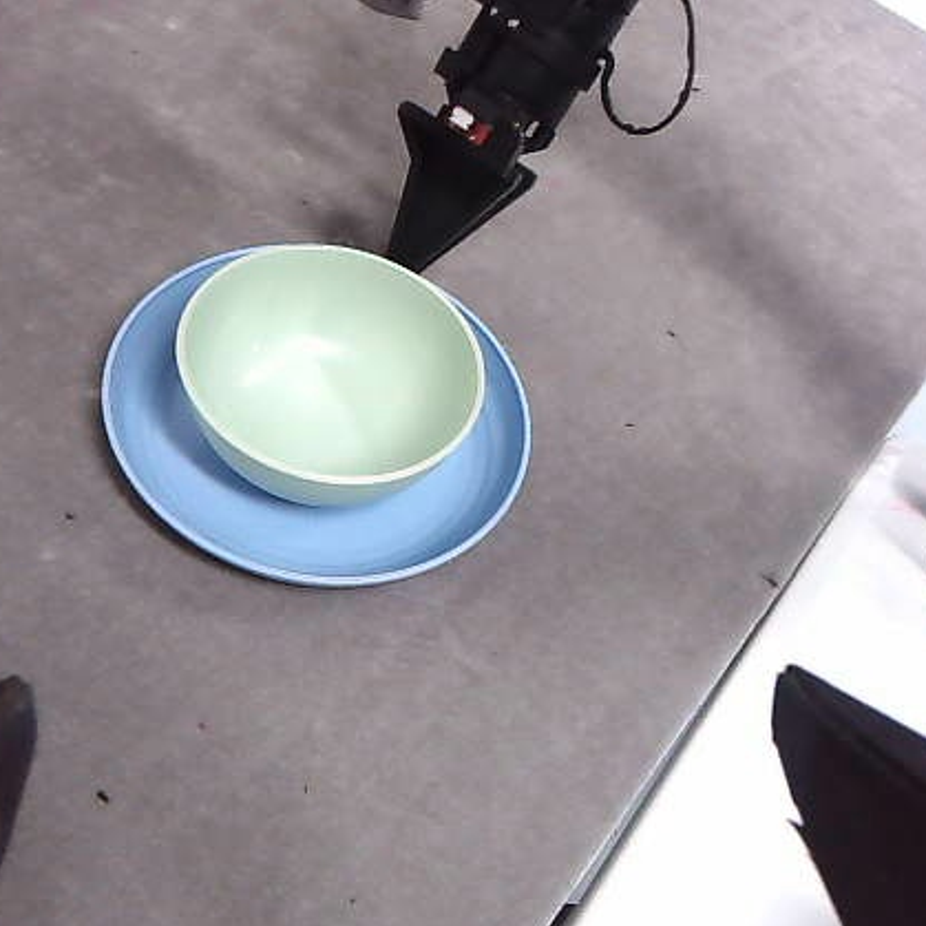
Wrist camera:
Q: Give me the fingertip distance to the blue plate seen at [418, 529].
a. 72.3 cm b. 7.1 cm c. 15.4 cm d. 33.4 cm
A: d
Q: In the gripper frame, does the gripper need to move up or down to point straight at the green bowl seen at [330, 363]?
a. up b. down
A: b
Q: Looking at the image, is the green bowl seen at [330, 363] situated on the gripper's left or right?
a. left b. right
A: a
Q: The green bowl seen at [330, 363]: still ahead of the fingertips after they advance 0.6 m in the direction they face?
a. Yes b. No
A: b
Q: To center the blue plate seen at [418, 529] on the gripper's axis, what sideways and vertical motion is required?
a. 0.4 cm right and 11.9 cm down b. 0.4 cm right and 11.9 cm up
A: a
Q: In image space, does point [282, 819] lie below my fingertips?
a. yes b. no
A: a
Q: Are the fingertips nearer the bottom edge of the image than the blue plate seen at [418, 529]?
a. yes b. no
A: a
